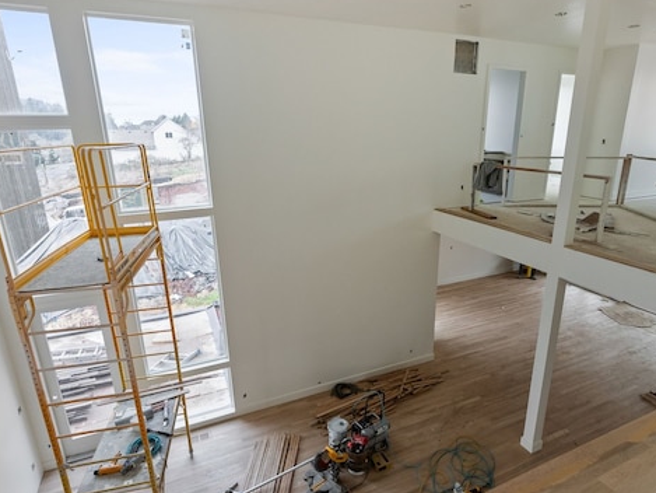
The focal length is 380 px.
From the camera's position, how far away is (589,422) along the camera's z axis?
15.9 ft

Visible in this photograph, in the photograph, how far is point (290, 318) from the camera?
5.28 metres

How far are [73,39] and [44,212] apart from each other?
1.71 metres

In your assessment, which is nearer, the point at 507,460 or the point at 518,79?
the point at 507,460

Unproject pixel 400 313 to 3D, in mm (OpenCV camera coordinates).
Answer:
(1192, 1080, 5984)

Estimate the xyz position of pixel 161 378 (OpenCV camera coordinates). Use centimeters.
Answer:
(-207, 167, 484)

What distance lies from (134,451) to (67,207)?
2561 mm

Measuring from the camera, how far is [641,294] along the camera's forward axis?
10.2ft

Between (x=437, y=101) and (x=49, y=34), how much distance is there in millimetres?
4474

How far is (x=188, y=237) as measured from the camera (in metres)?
4.67

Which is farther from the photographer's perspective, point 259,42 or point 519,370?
point 519,370

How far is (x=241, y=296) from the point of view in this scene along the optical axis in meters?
4.96

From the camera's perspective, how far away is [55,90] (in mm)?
3908

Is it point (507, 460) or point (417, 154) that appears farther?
point (417, 154)

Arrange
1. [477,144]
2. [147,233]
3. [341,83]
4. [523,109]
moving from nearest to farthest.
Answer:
[147,233]
[341,83]
[477,144]
[523,109]

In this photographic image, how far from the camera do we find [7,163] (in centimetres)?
389

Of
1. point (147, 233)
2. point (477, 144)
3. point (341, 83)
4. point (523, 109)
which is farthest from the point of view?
point (523, 109)

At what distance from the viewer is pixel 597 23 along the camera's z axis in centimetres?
323

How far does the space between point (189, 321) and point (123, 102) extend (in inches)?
103

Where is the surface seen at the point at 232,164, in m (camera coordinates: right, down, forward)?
(-1.10, -0.96, 4.56)

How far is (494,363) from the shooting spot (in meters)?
6.21

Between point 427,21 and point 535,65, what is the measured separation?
3.10 metres

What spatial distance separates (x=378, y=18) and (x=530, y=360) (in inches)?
224
